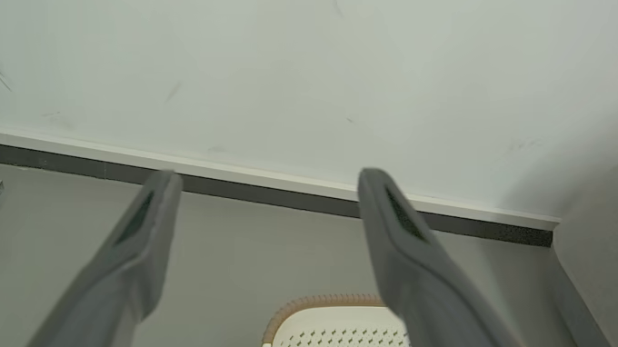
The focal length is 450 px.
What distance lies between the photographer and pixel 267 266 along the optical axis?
0.707m

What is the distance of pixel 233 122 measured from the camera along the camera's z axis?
0.705m

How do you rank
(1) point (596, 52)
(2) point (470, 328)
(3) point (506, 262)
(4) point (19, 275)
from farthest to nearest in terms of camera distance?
(3) point (506, 262) > (1) point (596, 52) > (4) point (19, 275) > (2) point (470, 328)

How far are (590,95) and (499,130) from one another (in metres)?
0.139

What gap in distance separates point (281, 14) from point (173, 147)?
290mm

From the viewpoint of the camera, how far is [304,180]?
784 millimetres

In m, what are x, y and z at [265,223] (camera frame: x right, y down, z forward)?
(-0.075, 0.086, 0.778)

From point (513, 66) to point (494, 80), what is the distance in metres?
0.031

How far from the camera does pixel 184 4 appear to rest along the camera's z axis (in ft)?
1.907

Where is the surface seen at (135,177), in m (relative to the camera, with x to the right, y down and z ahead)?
(-0.302, 0.007, 0.752)

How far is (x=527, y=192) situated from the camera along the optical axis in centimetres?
84.6

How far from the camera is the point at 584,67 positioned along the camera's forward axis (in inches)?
27.17

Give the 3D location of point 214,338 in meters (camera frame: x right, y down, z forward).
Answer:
(-0.125, 0.219, 0.590)

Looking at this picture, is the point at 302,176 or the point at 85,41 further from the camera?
the point at 302,176

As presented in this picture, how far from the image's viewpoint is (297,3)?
594 mm

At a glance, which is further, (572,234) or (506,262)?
(506,262)

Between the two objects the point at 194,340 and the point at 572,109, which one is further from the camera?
the point at 572,109

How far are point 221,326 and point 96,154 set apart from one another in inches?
13.92

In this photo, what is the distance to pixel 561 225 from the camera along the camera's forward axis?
754 mm

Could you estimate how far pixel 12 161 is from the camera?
70.6 cm

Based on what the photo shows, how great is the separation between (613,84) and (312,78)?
45.9cm

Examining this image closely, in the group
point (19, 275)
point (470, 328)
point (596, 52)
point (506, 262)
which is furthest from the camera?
point (506, 262)

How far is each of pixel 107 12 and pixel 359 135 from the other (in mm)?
428
